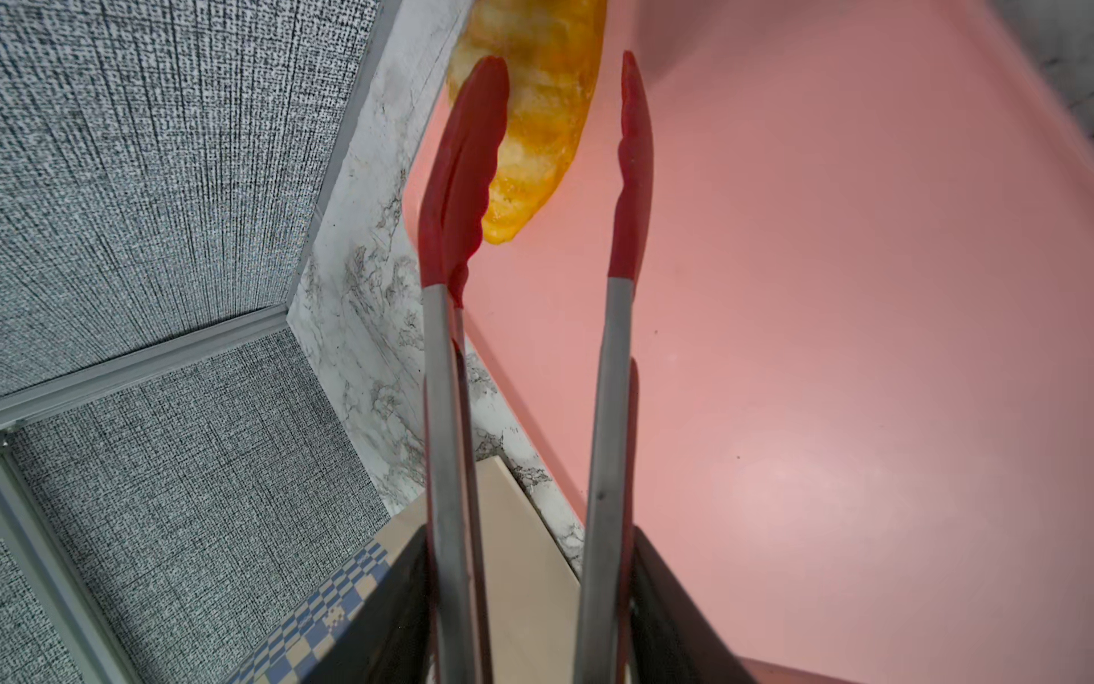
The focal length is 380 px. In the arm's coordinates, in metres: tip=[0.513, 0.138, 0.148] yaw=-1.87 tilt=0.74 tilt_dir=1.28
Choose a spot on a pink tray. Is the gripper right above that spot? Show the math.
Pink tray: pixel (864, 307)
Where the gripper would land: (710, 344)
Offset right in the image: about 0.048 m
Offset up in the image: about 0.032 m
Image right, in the arm's axes = (cos(yaw), sin(yaw)) = (cos(-1.87), sin(-1.87)) = (-0.295, -0.956)
Image up, in the arm's axes = (-sin(yaw), cos(yaw)) = (0.956, -0.295)
Move = offset right * image right + offset up * image up = 0.048 * (-0.295, -0.956) + 0.032 * (0.956, -0.295) = (0.016, -0.055) m
Goal = tip + move = (0.513, 0.138) + (0.016, -0.055) = (0.529, 0.083) m
Distance to move = sqrt(0.016^2 + (-0.055)^2) = 0.057 m
Lined up (within 0.02 m)? 0.057 >= 0.02, so no
